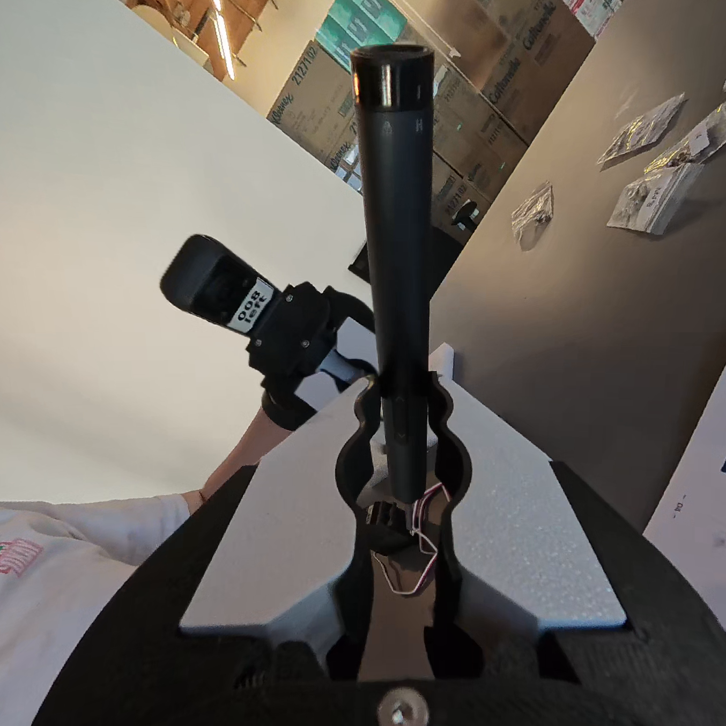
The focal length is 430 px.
Operator: I want to know how far the surface at (320, 139) is from the camera. I need it in feet.
Robot: Maybe 8.3 feet.
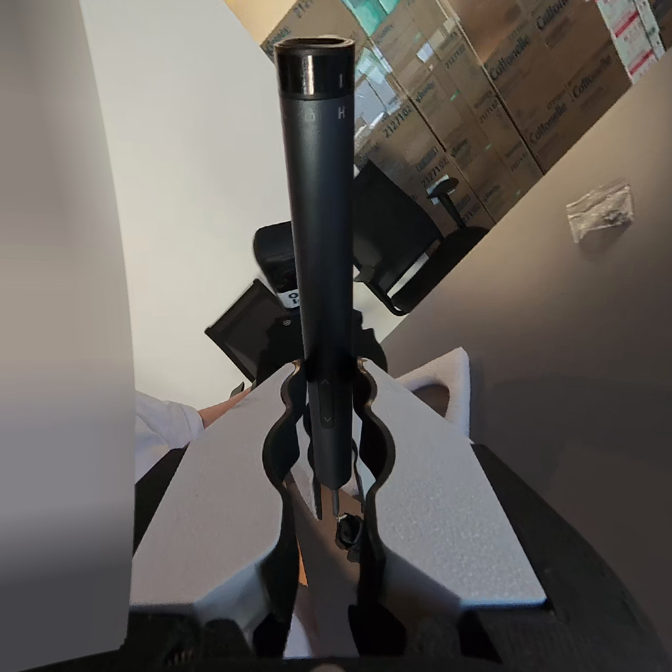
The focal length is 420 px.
Operator: I want to know how far the slim black electric screwdriver seen at (317, 223) is from the camera. I need it in feet.
Robot: Maybe 0.4 feet.
